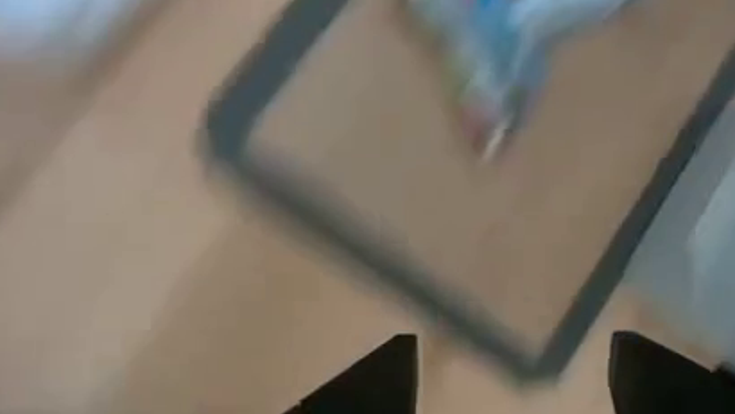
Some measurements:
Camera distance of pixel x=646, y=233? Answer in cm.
42.4 cm.
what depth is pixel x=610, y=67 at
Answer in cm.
41.8 cm.
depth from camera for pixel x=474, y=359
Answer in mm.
396 mm.
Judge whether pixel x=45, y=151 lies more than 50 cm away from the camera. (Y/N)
N.
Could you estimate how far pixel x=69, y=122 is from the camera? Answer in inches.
13.6 in.
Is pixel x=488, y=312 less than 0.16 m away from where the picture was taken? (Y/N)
N.
